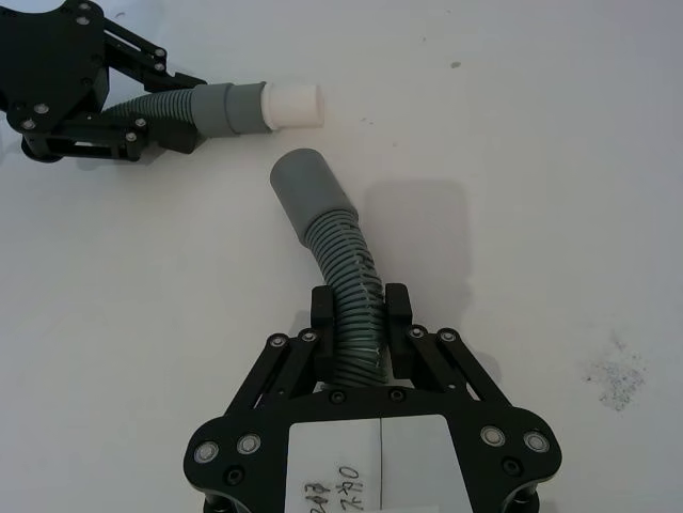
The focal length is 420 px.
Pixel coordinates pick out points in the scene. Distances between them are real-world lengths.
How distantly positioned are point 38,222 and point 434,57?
228 mm

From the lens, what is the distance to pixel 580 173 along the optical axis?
178 millimetres

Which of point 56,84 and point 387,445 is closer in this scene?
point 387,445

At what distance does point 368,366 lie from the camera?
0.156 m

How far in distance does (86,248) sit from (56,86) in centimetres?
7.6

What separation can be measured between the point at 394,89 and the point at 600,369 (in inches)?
6.16

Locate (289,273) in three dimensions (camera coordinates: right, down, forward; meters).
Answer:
(-0.024, 0.007, 0.184)

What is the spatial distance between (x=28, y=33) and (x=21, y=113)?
0.135ft

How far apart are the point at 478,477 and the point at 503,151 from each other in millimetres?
141

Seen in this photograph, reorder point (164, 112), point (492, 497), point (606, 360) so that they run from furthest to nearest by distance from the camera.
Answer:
point (164, 112), point (606, 360), point (492, 497)

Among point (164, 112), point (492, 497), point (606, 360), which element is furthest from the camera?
point (164, 112)

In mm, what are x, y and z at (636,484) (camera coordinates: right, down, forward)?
(94, 73, 134)

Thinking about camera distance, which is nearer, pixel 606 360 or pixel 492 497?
pixel 492 497

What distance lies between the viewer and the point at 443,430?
10.7cm

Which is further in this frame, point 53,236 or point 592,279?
point 53,236

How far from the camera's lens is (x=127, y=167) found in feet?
0.746

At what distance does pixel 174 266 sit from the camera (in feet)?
0.647

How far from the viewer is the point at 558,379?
0.489 feet

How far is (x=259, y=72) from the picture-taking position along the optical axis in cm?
23.6

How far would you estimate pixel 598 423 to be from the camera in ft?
0.466

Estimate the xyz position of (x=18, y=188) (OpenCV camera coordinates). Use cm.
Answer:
(-18.5, -3.9, 23.6)

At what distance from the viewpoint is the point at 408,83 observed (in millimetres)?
214

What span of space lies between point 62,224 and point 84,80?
3.01 inches
